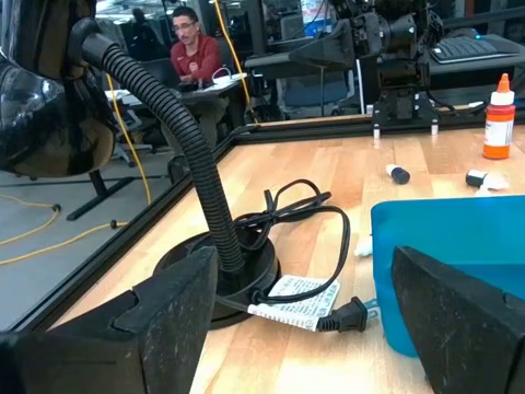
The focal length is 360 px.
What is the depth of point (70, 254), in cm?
234.1
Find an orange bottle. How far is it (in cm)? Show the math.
Location: (500, 108)
Opposite edges: (496, 159), (504, 73)
Size in pixels = √((504 - 496)² + (159 - 73)²) = 86 px
True size ≈ 12.2 cm
Distance = focal length · true size / size in pixels = 360 · 12.2 / 86 = 51.1 cm
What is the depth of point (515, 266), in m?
0.320
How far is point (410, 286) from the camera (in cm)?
9.5
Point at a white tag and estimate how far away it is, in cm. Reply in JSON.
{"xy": [301, 313], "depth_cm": 28.2}
